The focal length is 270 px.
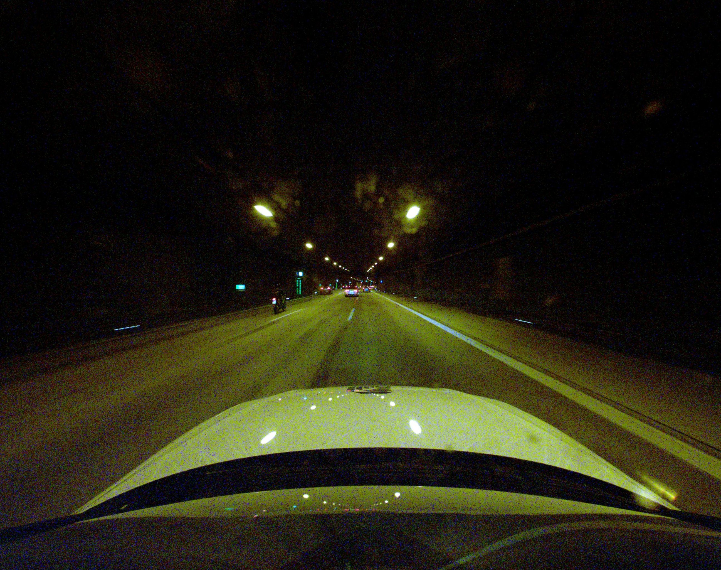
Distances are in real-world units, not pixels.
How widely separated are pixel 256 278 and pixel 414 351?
809 inches

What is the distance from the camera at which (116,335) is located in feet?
29.7

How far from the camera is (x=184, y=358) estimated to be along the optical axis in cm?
596

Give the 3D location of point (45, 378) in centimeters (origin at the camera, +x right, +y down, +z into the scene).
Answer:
(-566, 166, 478)

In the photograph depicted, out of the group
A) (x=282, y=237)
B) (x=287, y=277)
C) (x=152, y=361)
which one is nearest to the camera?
(x=152, y=361)

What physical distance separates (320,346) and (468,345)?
375 cm

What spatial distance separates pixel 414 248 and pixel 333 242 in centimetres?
753

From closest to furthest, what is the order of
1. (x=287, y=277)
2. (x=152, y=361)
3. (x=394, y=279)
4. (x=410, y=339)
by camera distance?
(x=152, y=361) → (x=410, y=339) → (x=287, y=277) → (x=394, y=279)

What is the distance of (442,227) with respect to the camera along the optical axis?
61.0ft

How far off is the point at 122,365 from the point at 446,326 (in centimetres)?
929

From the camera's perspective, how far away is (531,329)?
355 inches

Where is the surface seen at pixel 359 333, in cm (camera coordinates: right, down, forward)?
(-19, 159, 874)

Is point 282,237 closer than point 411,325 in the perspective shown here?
No

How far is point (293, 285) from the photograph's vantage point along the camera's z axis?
36.5 meters

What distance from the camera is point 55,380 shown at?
470cm

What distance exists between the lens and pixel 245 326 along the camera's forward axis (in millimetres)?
10894

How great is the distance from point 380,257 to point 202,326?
76.7 feet

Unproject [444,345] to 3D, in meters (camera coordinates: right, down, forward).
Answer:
(2.02, 1.55, 6.85)

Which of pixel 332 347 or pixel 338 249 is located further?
pixel 338 249

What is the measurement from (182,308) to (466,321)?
14.0 meters

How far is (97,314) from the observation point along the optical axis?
951 centimetres

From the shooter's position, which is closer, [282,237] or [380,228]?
[380,228]

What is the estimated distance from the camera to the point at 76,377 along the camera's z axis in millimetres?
4798
